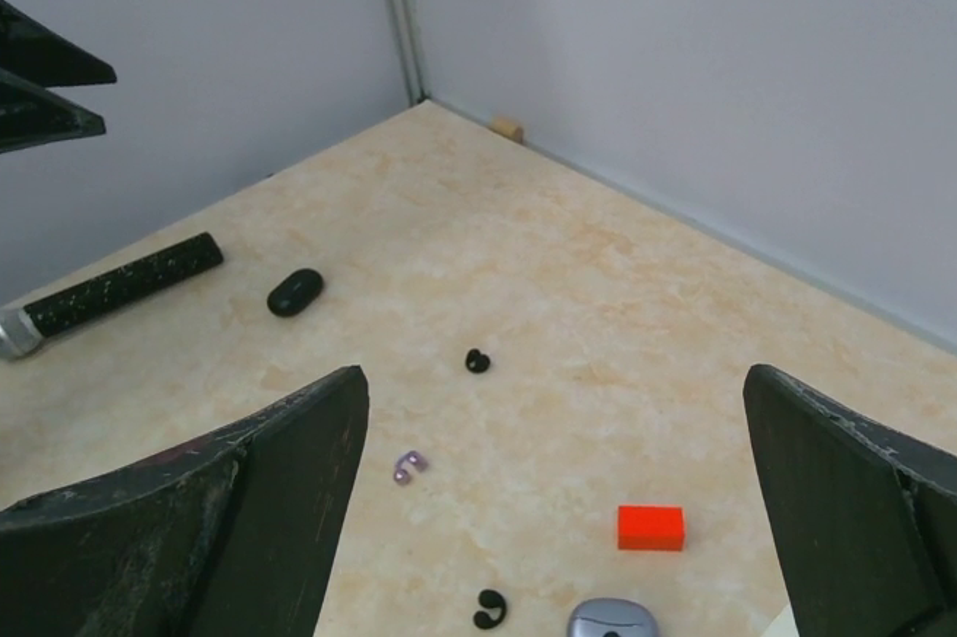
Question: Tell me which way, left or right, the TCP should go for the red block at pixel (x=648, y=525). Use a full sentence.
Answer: To grasp the red block at pixel (x=648, y=525), the jaws have to slide right.

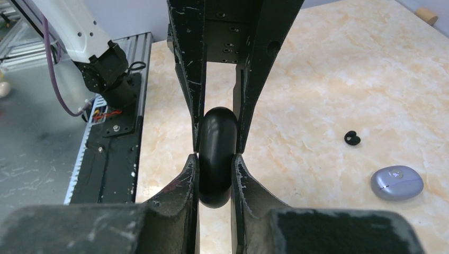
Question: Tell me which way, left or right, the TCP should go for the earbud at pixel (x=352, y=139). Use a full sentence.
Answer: To grasp the earbud at pixel (x=352, y=139), the jaws have to slide right.

